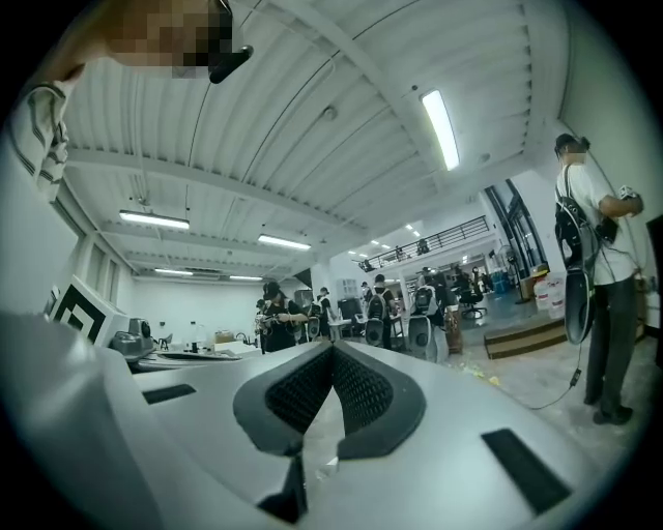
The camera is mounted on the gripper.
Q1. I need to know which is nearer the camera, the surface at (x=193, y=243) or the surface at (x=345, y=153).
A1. the surface at (x=345, y=153)

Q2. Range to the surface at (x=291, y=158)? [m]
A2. 1.60 m

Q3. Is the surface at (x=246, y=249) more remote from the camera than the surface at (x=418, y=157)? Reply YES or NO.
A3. YES

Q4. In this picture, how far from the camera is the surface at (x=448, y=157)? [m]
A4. 1.38 m

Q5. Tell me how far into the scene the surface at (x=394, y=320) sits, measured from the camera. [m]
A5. 2.73 m

